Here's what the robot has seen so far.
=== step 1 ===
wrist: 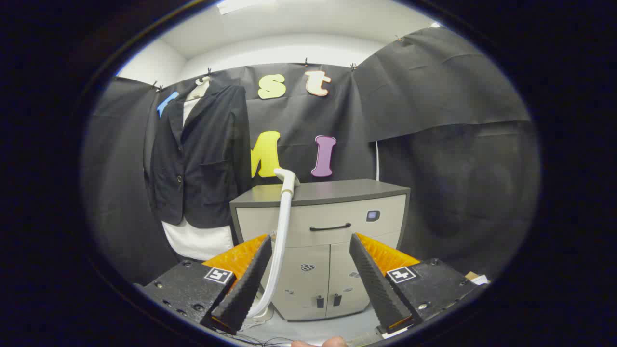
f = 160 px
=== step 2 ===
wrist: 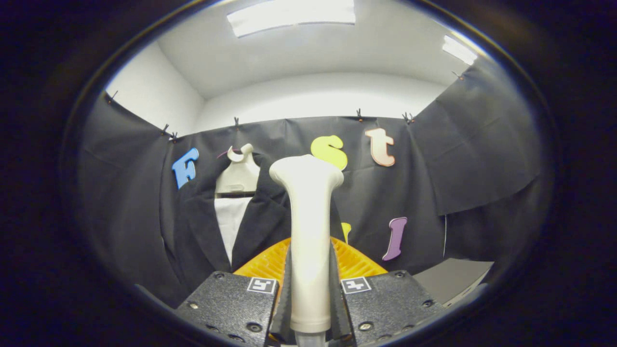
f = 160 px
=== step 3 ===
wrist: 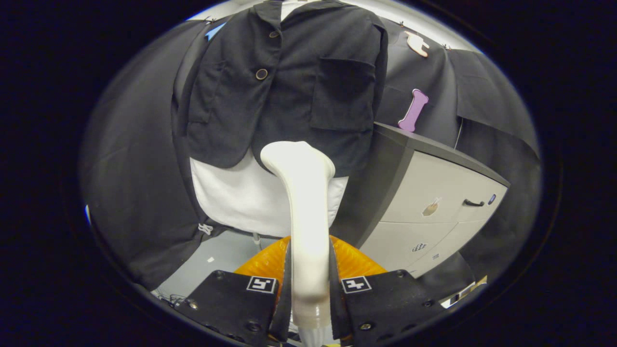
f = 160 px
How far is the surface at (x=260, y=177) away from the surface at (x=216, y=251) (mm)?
1305 millimeters
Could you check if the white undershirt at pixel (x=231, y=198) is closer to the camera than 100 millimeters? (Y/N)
N
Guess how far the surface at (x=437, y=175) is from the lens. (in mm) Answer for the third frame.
189 millimeters
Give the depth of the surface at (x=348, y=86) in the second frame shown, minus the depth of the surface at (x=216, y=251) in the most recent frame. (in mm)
532 millimeters
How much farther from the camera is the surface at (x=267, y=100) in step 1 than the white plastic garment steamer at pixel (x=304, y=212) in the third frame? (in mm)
791 millimeters
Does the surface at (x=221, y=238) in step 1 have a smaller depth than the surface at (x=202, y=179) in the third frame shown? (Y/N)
N
